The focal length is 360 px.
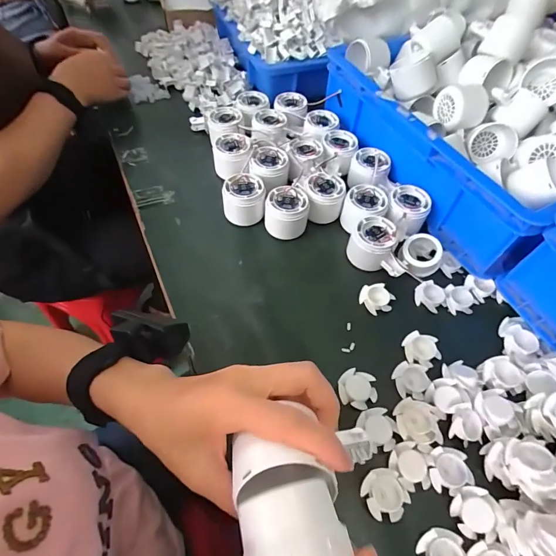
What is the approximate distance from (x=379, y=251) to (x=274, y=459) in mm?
313

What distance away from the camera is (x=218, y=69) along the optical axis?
0.679m

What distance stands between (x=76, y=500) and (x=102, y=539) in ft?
0.102

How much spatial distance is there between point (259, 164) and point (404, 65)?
249 millimetres

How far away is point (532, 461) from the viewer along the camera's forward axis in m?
0.317

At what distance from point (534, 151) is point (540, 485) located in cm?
38.1

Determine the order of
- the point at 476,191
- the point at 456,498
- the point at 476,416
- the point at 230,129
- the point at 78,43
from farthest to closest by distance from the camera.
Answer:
the point at 78,43 → the point at 230,129 → the point at 476,191 → the point at 476,416 → the point at 456,498

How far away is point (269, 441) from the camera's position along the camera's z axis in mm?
196

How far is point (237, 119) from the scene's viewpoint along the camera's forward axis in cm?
56.7

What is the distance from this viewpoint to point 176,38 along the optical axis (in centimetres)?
75.8

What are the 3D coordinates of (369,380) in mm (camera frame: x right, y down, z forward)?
(99, 110, 383)

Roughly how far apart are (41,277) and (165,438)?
604mm

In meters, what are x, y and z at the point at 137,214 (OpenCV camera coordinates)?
(-0.198, -0.090, 0.503)

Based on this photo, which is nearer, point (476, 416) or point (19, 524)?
point (19, 524)

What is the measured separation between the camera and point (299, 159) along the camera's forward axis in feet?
1.725

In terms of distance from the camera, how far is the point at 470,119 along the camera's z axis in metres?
0.501

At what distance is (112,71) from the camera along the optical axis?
1.925 ft

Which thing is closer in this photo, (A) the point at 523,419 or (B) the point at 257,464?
(B) the point at 257,464

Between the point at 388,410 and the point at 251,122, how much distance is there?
1.512ft

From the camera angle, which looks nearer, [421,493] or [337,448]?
[337,448]

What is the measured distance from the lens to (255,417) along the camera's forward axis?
0.646ft

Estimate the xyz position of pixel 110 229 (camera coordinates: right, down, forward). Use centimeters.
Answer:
(-32.1, -9.4, 68.3)

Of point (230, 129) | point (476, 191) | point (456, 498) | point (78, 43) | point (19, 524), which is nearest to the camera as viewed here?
point (19, 524)
